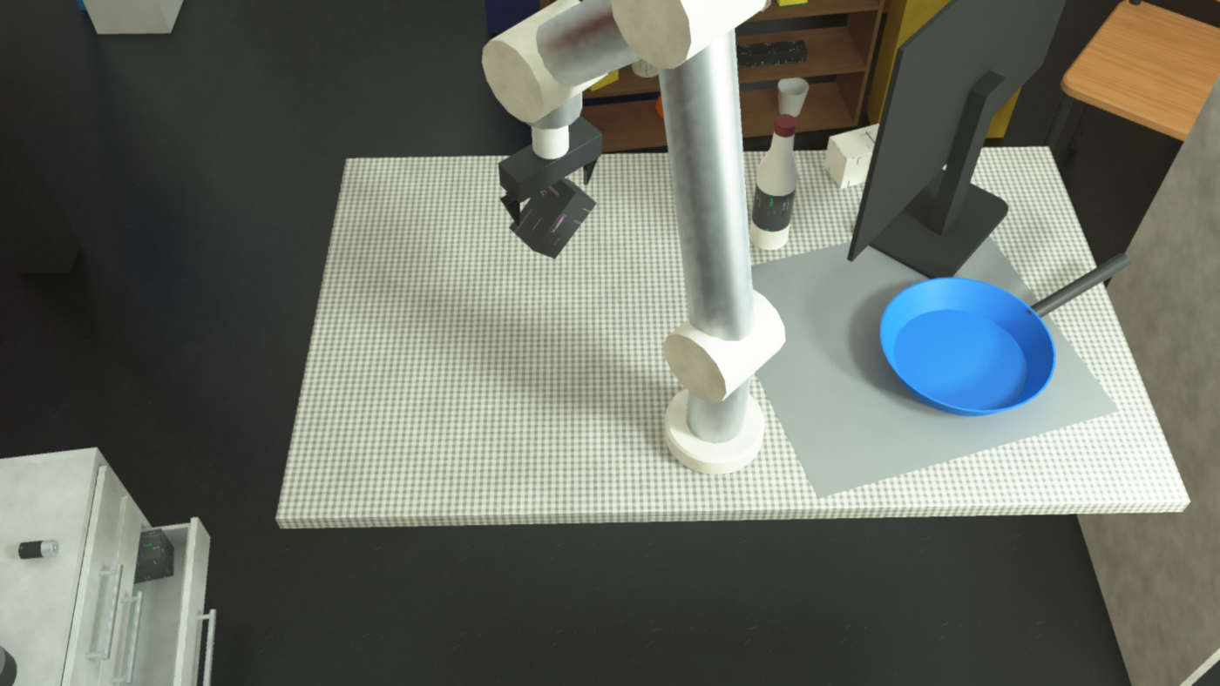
depth of the box at <552, 217> (centimeters): 141
nearest to cam (the surface at <196, 490>|the pan at <976, 341>): pan at <976, 341>
depth to the bottle at <776, 188> (centimeters): 159
distance from camera to the surface at <845, 586> (centimeters): 220
farther from lens, the surface at <1017, 654> or the surface at <678, 484>: surface at <1017, 654>
the surface at <371, 413> depth value (centimeters): 150
the box at <552, 217> to the surface at <640, 283> straight line (centimeters): 28
camera range to the surface at <640, 283> (centimeters): 165
